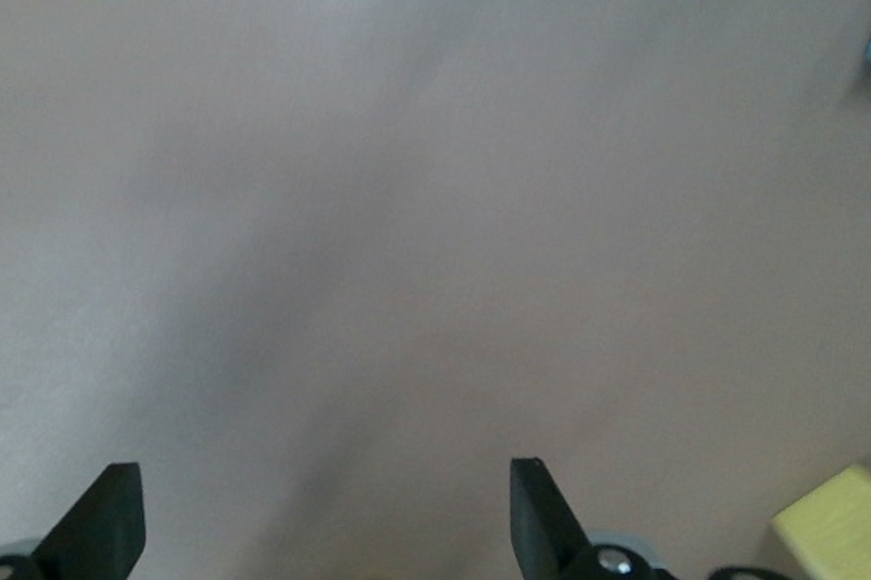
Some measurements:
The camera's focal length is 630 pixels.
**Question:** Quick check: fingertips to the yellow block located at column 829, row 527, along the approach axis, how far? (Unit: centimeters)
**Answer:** 18.9cm

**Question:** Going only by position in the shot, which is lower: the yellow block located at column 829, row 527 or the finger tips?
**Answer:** the yellow block located at column 829, row 527

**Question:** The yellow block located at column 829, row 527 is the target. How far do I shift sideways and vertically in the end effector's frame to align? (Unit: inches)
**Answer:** 11.3in right, then 5.4in down

